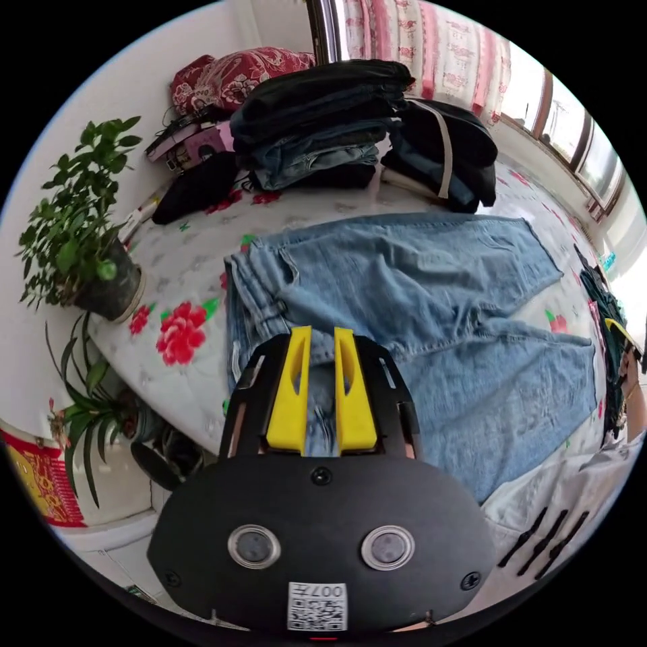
Comparing point (456, 185) with point (168, 263), the nearer to the camera is point (456, 185).
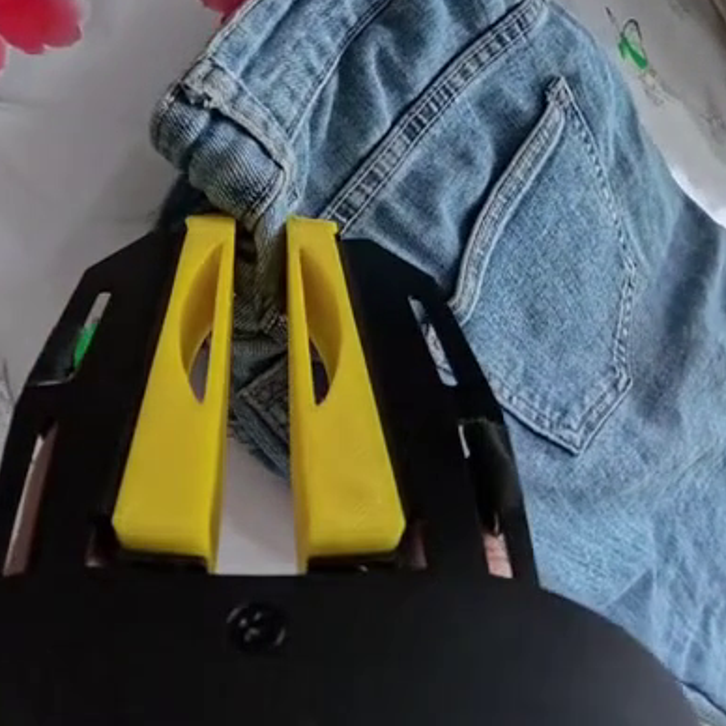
Comparing point (29, 333) with point (275, 498), the nearer to the camera is point (29, 333).
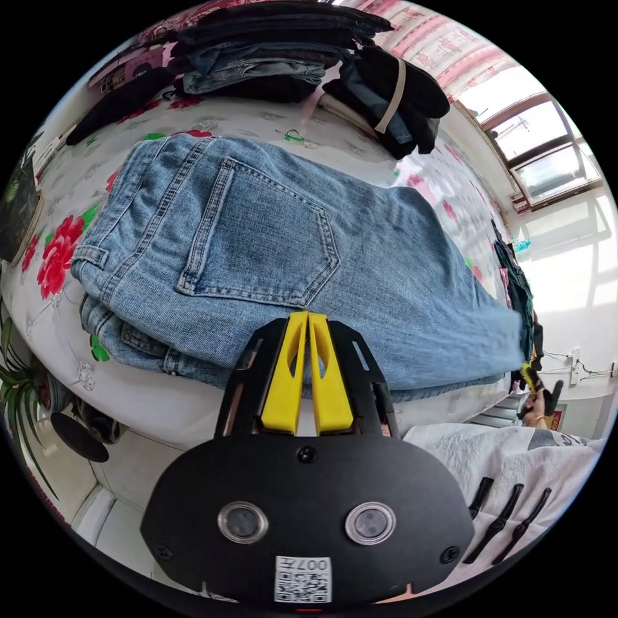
Comparing point (156, 346) with point (458, 290), the nearer to the camera is point (156, 346).
